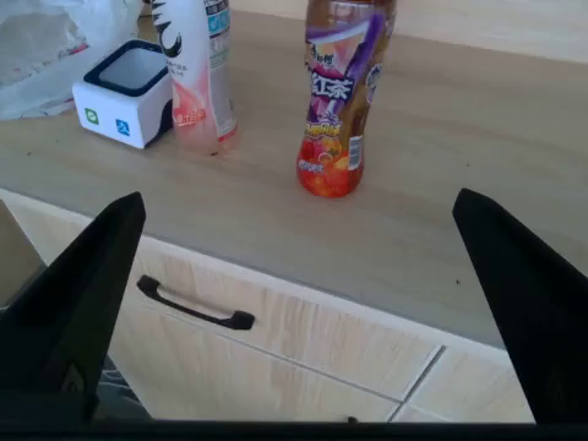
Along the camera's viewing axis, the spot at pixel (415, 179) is 41.8 centimetres out.
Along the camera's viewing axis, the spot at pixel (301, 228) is 36.7 centimetres out.
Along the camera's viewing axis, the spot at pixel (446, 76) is 54.9 centimetres out.
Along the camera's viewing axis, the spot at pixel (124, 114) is 39.8 centimetres out.
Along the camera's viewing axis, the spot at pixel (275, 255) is 34.6 centimetres out.
